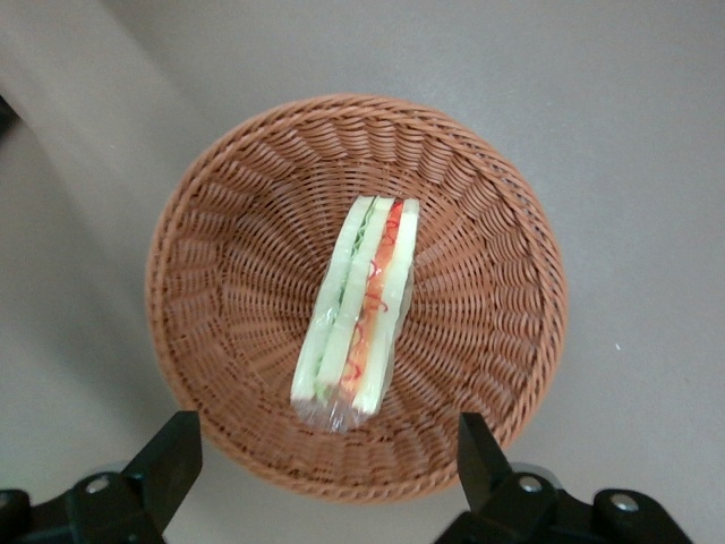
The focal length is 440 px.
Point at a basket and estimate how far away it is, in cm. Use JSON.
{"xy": [227, 285], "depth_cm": 35.1}
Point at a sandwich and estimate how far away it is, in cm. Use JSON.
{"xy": [360, 312], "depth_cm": 25.7}
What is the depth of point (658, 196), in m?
0.318
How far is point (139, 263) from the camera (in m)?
0.369
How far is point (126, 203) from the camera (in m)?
0.360
